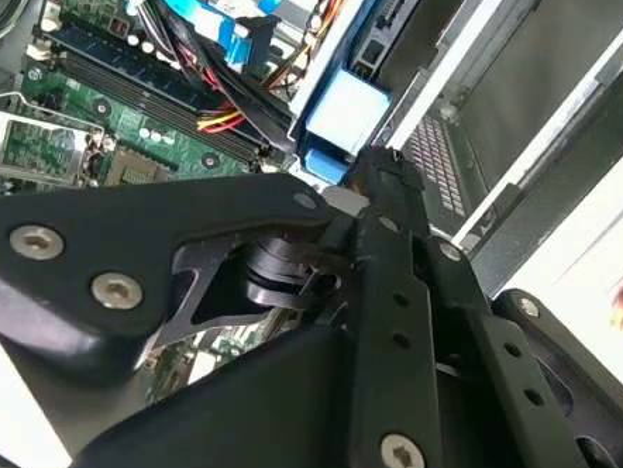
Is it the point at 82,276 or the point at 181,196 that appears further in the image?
the point at 181,196

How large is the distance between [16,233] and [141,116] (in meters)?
0.307

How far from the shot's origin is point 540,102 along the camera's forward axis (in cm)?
24.7

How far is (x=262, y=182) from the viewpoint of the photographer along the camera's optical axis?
0.363 ft

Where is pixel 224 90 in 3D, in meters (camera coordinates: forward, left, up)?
(0.275, 0.042, 0.070)

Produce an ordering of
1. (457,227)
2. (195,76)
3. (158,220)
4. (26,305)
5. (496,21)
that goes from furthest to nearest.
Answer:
(496,21) > (195,76) > (457,227) > (158,220) > (26,305)

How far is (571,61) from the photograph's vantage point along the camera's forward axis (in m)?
0.232

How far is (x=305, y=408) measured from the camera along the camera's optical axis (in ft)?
0.237

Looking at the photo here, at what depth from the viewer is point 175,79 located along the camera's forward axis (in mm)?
329

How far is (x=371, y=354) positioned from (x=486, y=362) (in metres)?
0.023

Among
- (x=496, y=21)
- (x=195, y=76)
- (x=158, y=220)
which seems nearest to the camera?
(x=158, y=220)

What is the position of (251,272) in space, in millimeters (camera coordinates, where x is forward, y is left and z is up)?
(110, 11, -7)

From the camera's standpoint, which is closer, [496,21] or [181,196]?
[181,196]

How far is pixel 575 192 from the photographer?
0.628 feet

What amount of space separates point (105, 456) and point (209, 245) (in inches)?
1.64

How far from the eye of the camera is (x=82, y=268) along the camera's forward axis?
72mm

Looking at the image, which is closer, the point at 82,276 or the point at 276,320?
the point at 82,276

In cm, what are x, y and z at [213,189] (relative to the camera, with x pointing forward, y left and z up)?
(10.1, 1.7, 0.8)

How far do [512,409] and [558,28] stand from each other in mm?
235

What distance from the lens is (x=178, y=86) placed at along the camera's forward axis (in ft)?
1.071

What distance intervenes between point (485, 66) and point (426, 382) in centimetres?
30.1

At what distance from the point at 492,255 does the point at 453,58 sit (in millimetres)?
75

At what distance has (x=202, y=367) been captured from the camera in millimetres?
470
